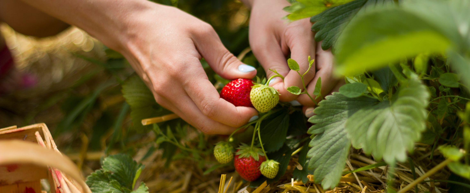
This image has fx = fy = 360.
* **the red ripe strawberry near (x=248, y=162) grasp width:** 3 cm.
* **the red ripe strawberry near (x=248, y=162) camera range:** 31 cm.
